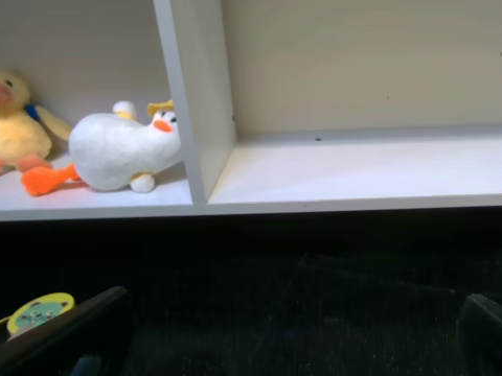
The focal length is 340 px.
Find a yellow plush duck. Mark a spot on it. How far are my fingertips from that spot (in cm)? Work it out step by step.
Where the fingertips would meet: pixel (297, 296), depth ≈ 9.9 cm
Yellow plush duck: pixel (16, 139), depth ≈ 38.3 cm
Ahead = object depth - fingertip depth = 38.3 - 9.9 = 28.4 cm
Right of the fingertips ≈ -31.6 cm
Down from the fingertips ≈ -8.9 cm
Distance = √(ahead² + right² + down²) = √(28.4² + (-31.6)² + (-8.9)²) = 43.4 cm
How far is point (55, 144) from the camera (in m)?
0.430
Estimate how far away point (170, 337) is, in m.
0.292
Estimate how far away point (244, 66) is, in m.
0.429
